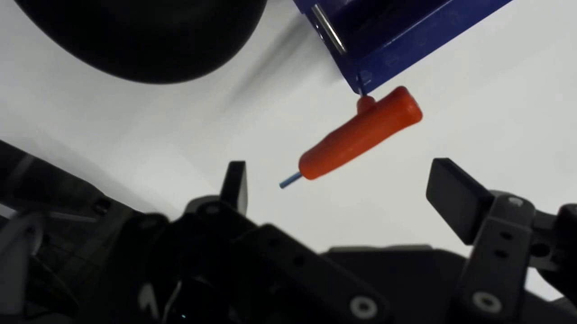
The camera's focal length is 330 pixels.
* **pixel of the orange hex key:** 360,136
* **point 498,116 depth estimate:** 35.2cm
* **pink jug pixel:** Not found
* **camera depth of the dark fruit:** No dark fruit in this image
